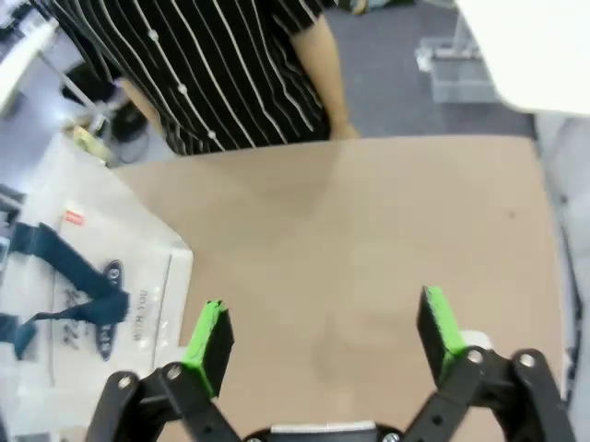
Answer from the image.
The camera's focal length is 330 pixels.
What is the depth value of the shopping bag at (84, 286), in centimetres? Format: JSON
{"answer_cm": 38.4}
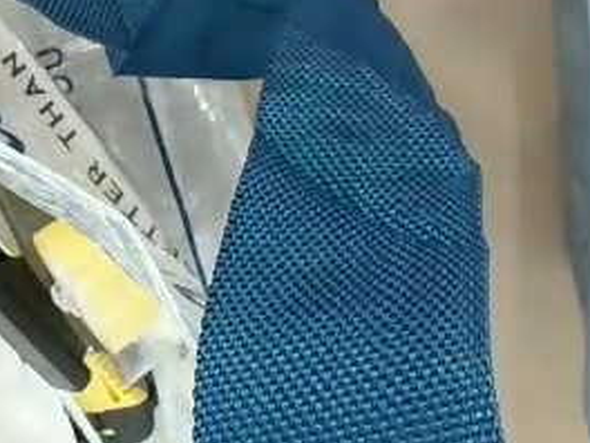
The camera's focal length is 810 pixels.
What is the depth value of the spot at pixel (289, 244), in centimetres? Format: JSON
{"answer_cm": 11.7}
